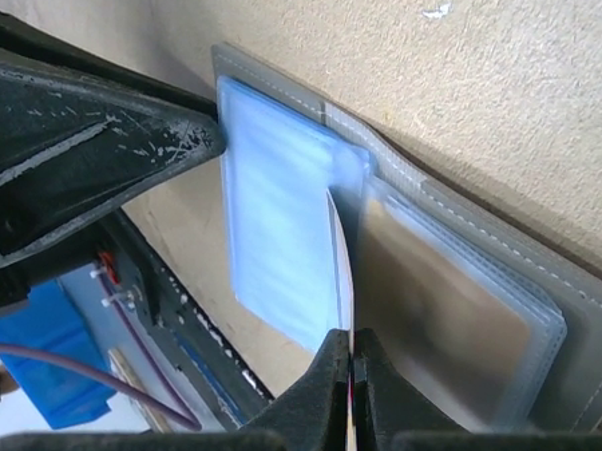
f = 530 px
Looking down from my wrist, is the light blue card at pixel (x=274, y=221) off to my left? -> yes
how far ahead along the gripper direction is the light blue card at pixel (x=274, y=221)
In inches, please. Reply in plain English. -> Estimated 1.9 inches.
